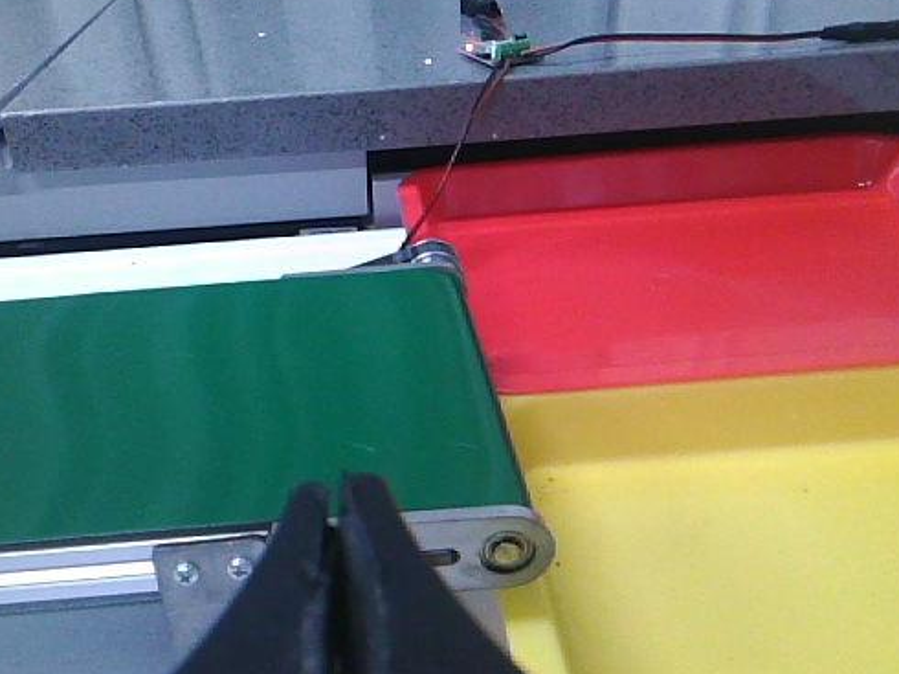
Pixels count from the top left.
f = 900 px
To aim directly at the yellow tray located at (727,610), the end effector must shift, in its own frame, down.
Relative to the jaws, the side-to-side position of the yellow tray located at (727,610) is 12.8 centimeters to the right.
